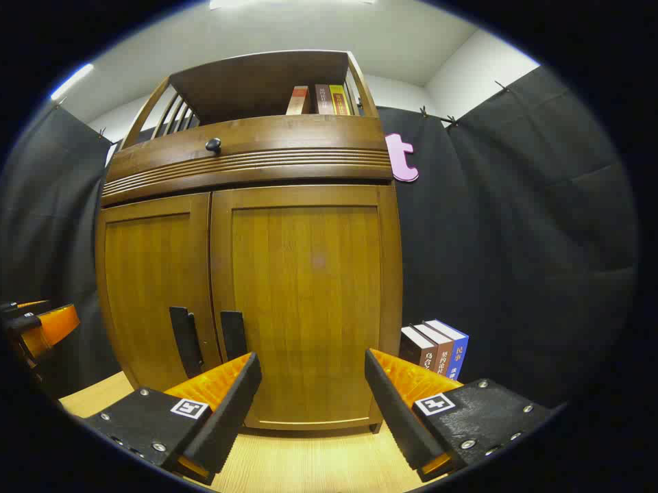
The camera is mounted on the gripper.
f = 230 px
Depth estimate for the surface at x=389, y=201, please. Use centimetres. Roughly is fine. Digits only. -> 32
Compute the depth of the cabinet seen at x=303, y=302 in camera coordinates. Use centimetres. Roughly is fine. Digits only. -> 31
Relative to the camera, is the surface at x=184, y=390 farther off than the surface at x=188, y=141? Write 1 for yes and 0 for no. -> 0
Does the surface at x=408, y=208 fall at a range of less than 130 centimetres from the camera? Write 1 for yes and 0 for no. -> 1
How far back from the lens is the surface at x=184, y=105 (centimetres)? Roughly is fine. Digits only. -> 58
What is the distance between the camera and the surface at x=365, y=223 (centimetres)? Roughly is fine. Digits only. -> 32
What's the z-distance of the surface at x=277, y=187 from the camera (centimetres)? Roughly is fine. Digits only. -> 32
